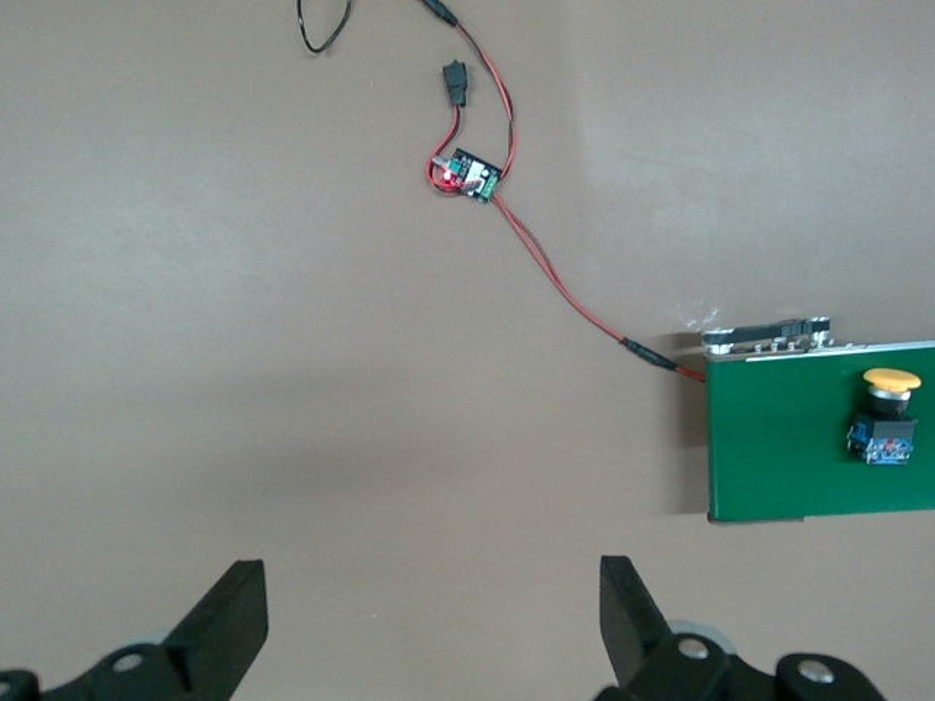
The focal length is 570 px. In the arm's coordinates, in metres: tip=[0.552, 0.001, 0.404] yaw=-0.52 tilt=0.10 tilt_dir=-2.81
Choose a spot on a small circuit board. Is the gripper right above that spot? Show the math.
Small circuit board: at (475, 175)
Going straight down, the gripper lands at: (489, 351)
Error right in the picture ≈ -0.011 m
Error up in the picture ≈ 0.170 m
Picture right, in the arm's axes = (cos(yaw), sin(yaw)) = (cos(-0.52), sin(-0.52)) = (0.868, -0.497)
Picture up, in the arm's axes = (-sin(yaw), cos(yaw)) = (0.497, 0.868)
Move = error right × picture right + error up × picture up = -0.011 × (0.868, -0.497) + 0.170 × (0.497, 0.868) = (0.075, 0.153) m
Target = tip + move = (0.552, 0.001) + (0.075, 0.153) = (0.627, 0.154) m
Distance to move = √(0.075² + 0.153²) = 0.170 m
Lined up (within 0.02 m)? 0.170 ≥ 0.02, so no
